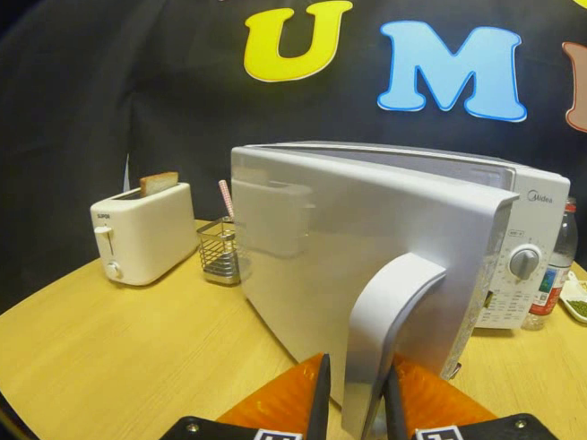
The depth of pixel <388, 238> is 12.7 centimeters.
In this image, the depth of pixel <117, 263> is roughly 45.1 centimeters.
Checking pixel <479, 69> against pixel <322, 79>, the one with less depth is pixel <479, 69>.
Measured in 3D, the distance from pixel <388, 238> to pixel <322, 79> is 68.1 centimeters.
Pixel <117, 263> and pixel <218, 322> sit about 23.6 centimeters from each other.
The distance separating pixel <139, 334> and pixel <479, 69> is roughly 87.0 centimeters.
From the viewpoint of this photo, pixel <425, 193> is 10.8 centimeters away.
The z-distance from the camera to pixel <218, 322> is 37.5 centimeters.
